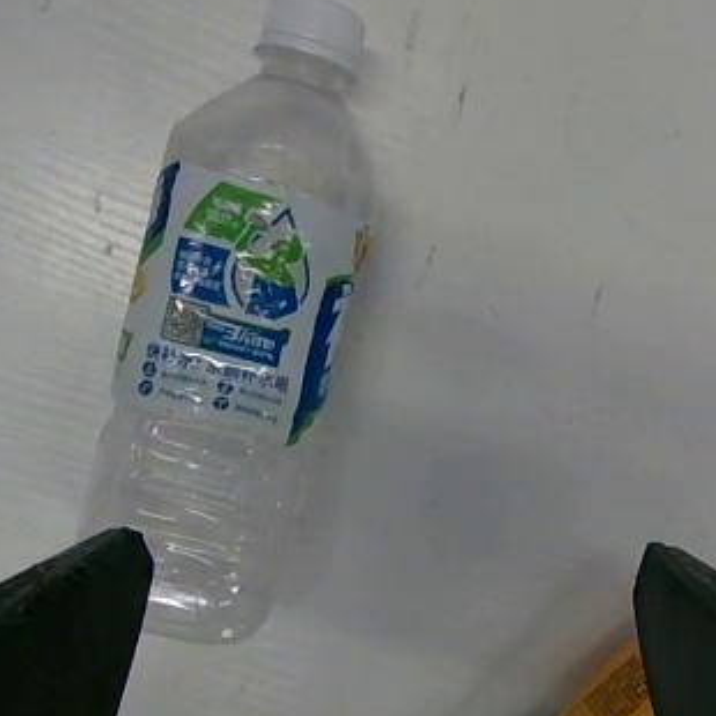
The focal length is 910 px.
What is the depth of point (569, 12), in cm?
31.5
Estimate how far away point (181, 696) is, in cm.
33.9
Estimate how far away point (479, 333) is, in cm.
33.0
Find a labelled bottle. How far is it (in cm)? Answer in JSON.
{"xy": [252, 252], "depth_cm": 25.4}
